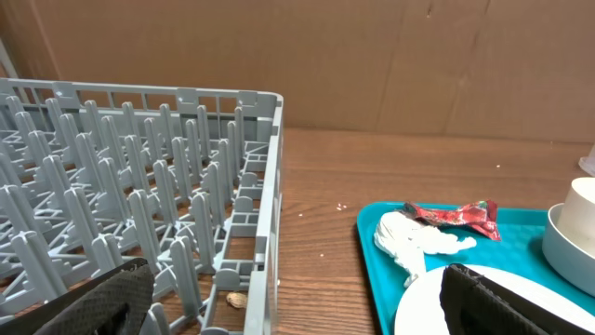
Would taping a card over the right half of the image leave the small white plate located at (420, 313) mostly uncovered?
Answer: no
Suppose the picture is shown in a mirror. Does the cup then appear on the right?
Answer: no
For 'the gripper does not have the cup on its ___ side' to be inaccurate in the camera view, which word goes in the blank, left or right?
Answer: right
